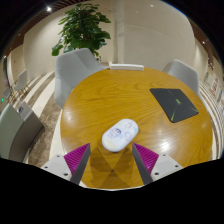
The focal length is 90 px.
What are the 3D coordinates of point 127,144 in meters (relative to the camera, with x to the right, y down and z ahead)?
(0.036, 0.078, 0.196)

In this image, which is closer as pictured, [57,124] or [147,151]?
[147,151]

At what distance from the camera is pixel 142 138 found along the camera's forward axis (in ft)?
0.708

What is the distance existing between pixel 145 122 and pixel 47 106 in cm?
187.1

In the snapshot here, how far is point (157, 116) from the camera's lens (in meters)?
0.264

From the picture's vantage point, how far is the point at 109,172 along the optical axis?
0.522 ft

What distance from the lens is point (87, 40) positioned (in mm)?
1049

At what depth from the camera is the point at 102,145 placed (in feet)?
0.675

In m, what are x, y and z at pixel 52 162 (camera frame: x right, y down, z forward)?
(-0.073, 0.062, 0.073)

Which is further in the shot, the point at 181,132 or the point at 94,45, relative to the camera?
the point at 94,45

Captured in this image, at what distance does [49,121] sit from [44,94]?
110.6cm

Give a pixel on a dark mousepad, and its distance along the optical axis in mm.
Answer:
(174, 103), 308 mm

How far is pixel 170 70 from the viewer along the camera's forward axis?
0.844 meters

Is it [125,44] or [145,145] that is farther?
[125,44]

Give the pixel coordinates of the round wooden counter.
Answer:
(110,100)

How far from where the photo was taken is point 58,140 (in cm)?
97.3

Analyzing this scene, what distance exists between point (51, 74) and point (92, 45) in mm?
2824

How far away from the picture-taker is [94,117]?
10.48 inches

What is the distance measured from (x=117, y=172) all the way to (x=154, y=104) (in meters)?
0.262
